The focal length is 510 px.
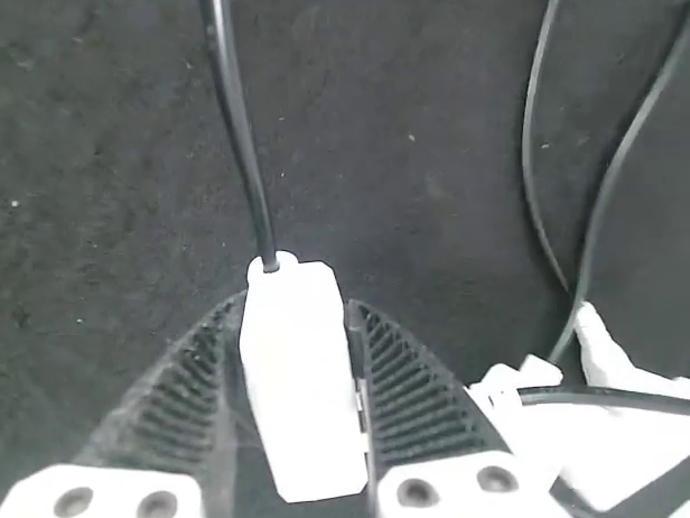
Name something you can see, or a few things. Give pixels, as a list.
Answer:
- corded connector (301,389)

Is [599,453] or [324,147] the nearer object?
[324,147]

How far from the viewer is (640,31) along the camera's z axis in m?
0.164

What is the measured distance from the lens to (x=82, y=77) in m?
0.138

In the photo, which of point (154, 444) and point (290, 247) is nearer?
point (154, 444)

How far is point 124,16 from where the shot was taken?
13.6 centimetres

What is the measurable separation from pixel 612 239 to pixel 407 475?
136 millimetres

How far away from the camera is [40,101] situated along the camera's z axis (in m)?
0.137

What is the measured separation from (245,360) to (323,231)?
0.189ft

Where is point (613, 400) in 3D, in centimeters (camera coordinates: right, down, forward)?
(8.8, 4.7, 17.2)

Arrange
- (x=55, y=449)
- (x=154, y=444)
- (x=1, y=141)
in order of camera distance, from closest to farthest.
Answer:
(x=154, y=444) < (x=1, y=141) < (x=55, y=449)

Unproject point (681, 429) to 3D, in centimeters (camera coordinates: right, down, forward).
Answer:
(11.3, 5.7, 17.4)

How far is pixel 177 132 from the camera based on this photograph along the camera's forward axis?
14.6 cm

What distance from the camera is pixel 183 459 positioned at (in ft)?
0.264

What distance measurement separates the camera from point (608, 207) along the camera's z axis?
17.5 centimetres

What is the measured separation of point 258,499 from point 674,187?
17.9 centimetres

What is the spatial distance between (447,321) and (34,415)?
0.443 ft

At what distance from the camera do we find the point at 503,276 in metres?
0.174
